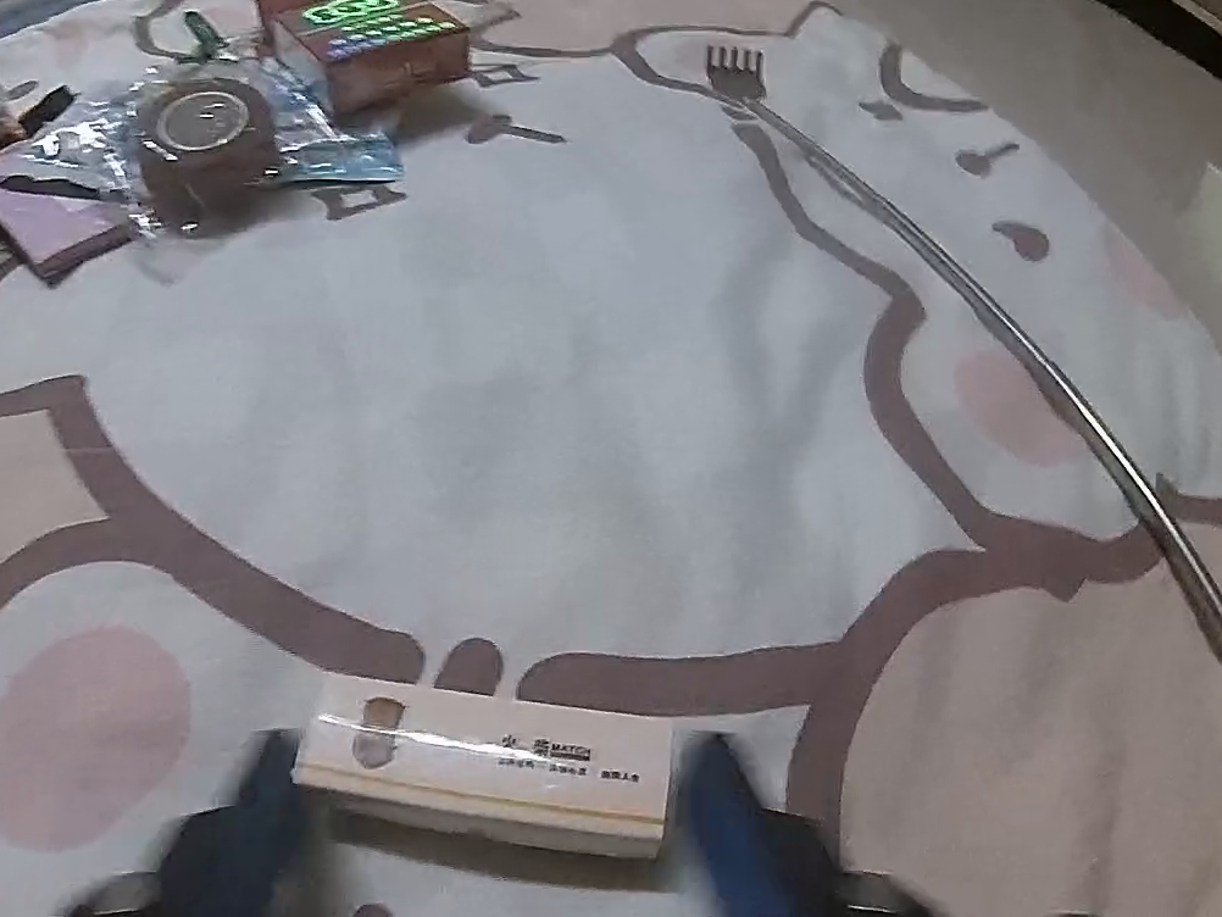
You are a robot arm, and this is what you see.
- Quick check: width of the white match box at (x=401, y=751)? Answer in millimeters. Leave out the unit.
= 19
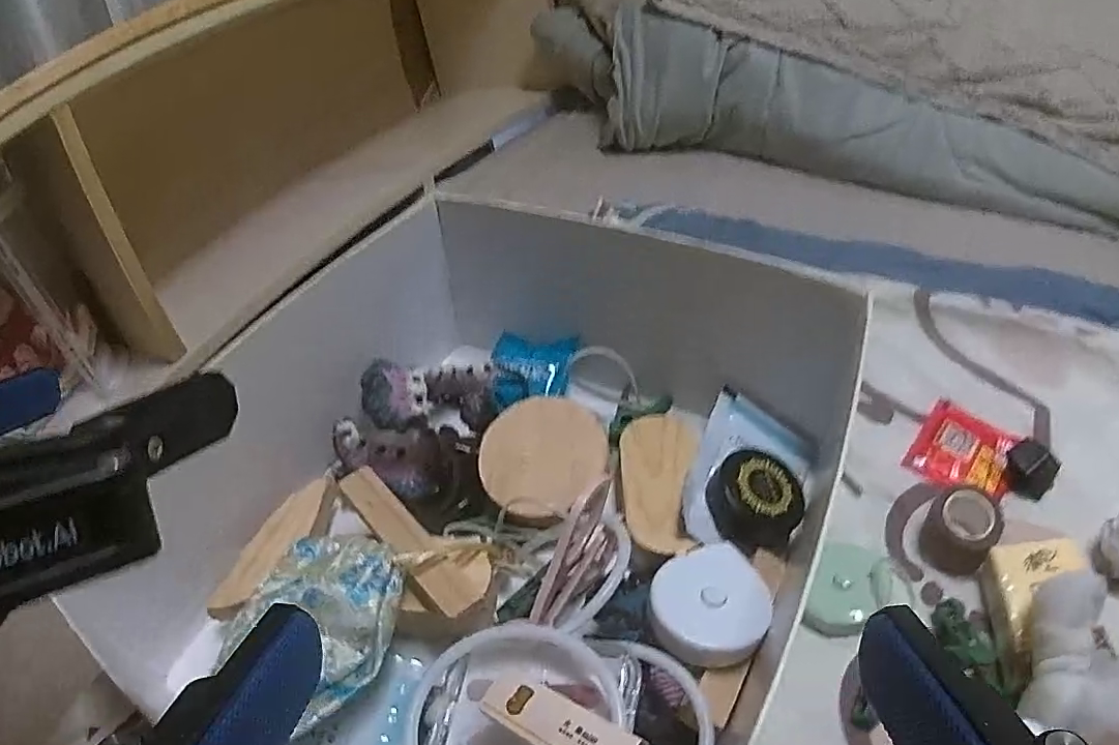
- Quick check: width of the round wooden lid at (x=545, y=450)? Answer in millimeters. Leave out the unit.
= 67
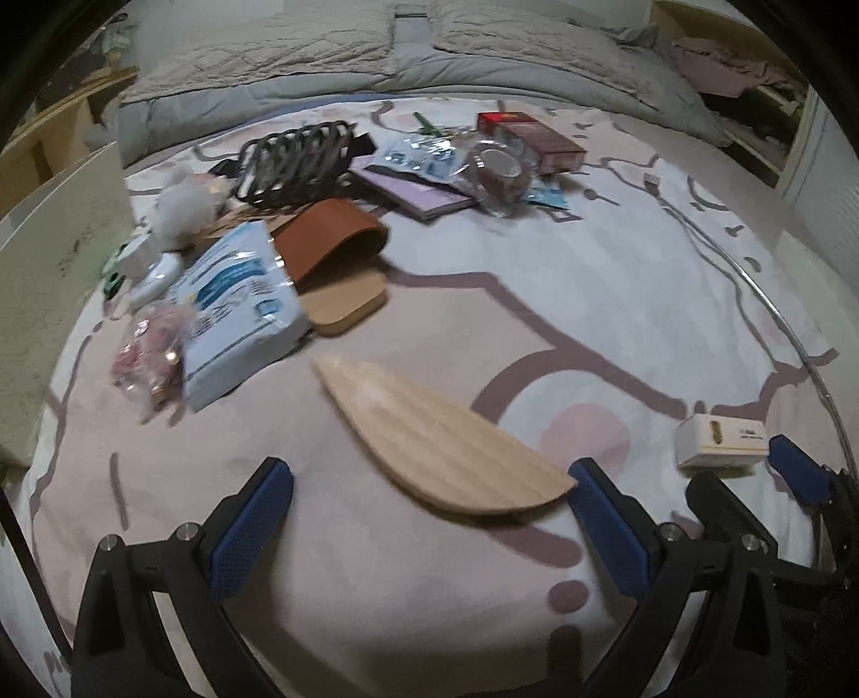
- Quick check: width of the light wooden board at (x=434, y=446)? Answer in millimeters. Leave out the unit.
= 32
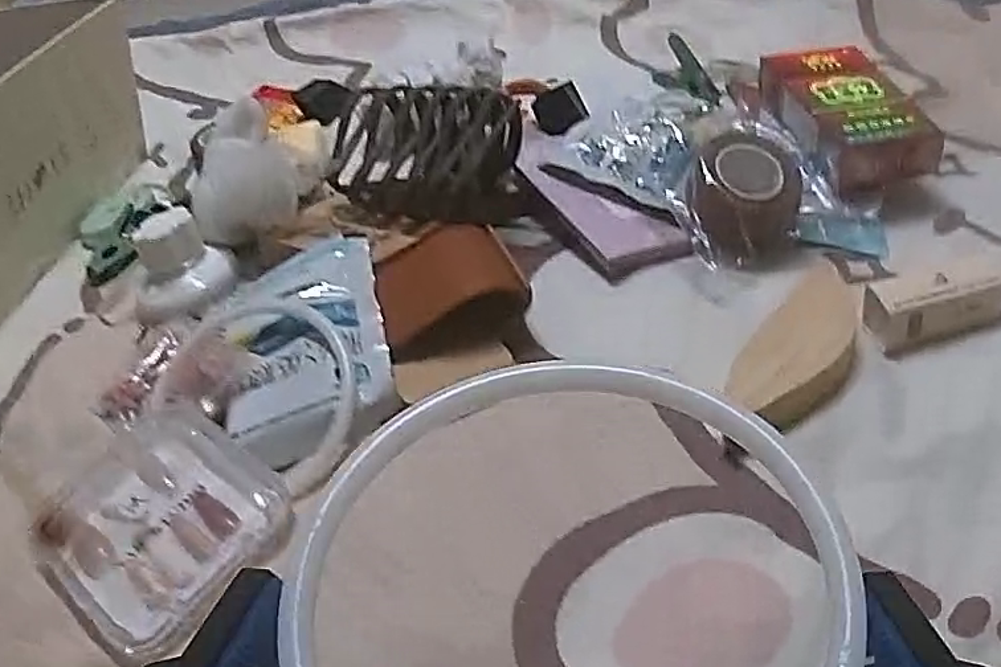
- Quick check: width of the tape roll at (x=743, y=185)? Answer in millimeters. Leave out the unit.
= 44
